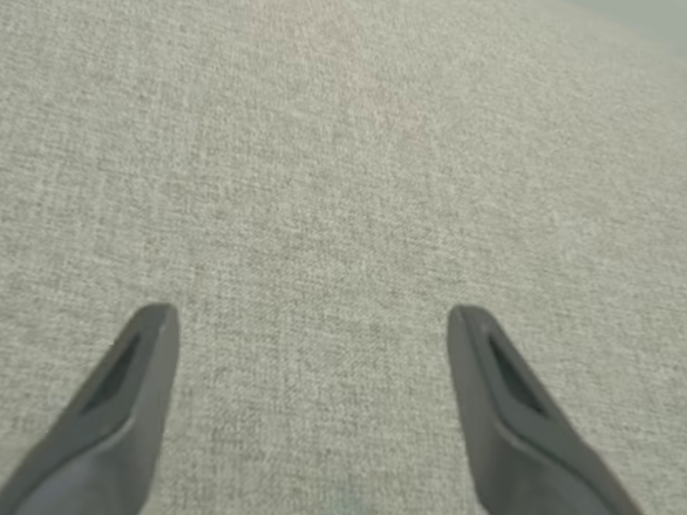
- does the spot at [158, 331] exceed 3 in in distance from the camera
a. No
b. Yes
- b.
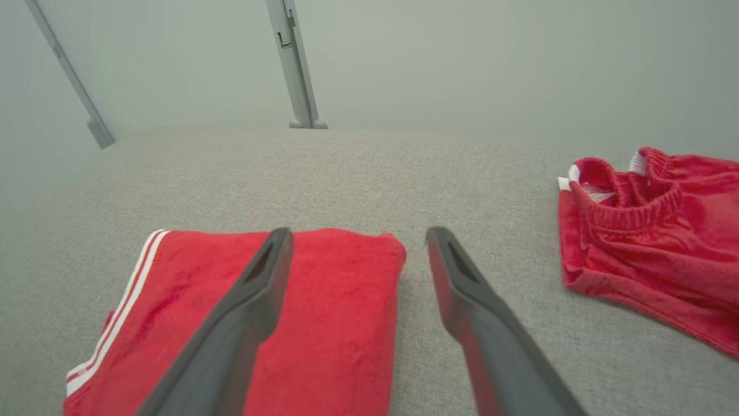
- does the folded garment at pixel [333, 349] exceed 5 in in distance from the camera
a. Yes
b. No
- a.
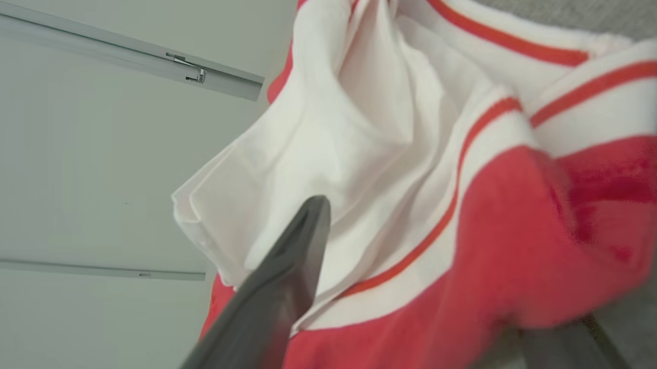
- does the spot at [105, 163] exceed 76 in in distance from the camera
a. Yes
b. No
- b.
